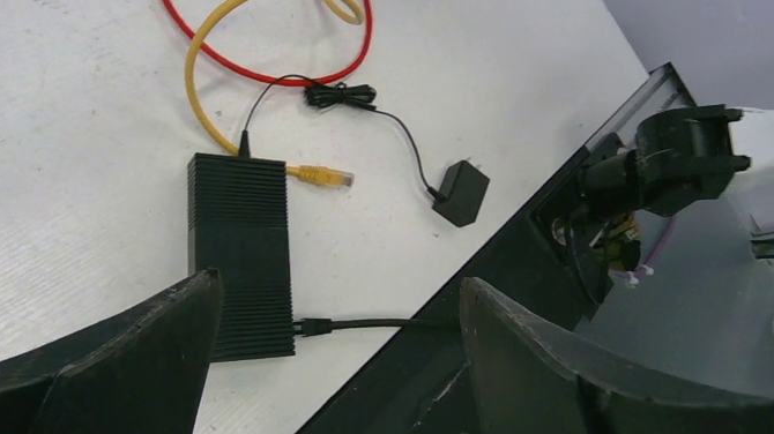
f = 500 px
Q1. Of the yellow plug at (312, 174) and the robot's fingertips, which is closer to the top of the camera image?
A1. the yellow plug at (312, 174)

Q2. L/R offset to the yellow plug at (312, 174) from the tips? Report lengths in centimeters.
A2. left 3.1 cm

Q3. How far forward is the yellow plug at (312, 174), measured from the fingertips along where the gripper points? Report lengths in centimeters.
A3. 19.8 cm

